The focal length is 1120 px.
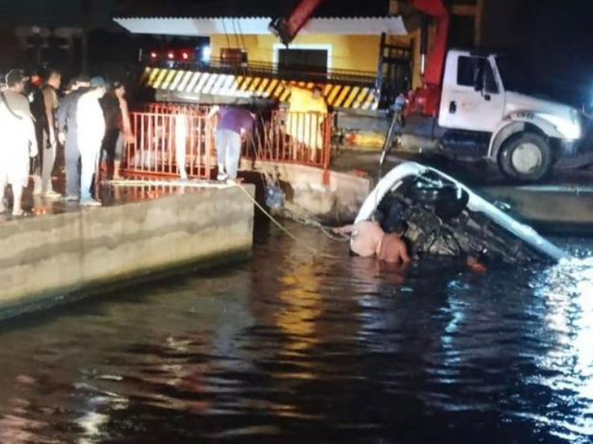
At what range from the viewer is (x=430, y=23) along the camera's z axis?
964 inches

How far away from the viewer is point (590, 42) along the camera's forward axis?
27.9m

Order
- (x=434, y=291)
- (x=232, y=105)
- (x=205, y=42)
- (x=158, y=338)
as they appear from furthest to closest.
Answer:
(x=205, y=42) → (x=232, y=105) → (x=434, y=291) → (x=158, y=338)

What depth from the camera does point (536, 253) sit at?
1686 cm

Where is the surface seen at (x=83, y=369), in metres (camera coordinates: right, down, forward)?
(-2.06, 1.43, 10.80)

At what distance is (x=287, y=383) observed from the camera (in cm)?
1051

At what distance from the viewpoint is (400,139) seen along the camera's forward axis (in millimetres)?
22749

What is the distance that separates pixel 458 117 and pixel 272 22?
5.32 meters

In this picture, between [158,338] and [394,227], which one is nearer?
[158,338]

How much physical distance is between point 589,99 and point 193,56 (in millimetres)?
16590

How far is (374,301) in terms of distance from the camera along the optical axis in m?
14.1

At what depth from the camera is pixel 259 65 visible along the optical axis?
3202cm

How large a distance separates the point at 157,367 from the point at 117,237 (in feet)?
11.2

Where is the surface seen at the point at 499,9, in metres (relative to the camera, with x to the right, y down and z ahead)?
(4.72, -4.97, 26.44)

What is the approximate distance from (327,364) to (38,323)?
11.2 feet

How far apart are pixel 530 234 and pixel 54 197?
283 inches

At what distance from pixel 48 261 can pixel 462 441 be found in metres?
5.83

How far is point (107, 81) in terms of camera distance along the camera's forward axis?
15332 mm

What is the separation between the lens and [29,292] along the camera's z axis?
12.7 meters

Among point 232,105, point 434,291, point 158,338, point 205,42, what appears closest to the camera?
point 158,338

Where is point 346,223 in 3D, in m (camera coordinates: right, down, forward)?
(0.86, 0.02, 19.34)

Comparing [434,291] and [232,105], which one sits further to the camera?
[232,105]

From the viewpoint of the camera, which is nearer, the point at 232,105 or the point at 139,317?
the point at 139,317
